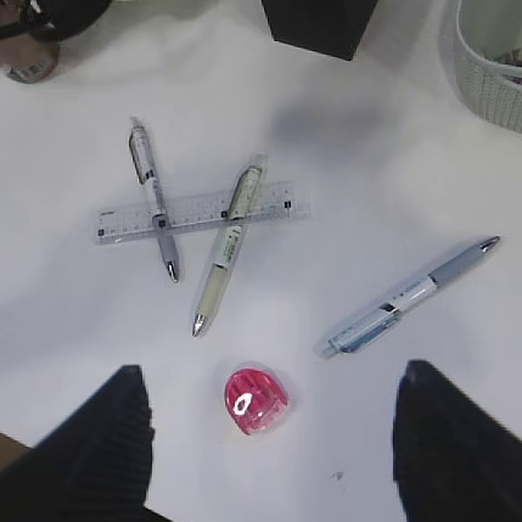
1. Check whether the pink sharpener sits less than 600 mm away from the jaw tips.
yes
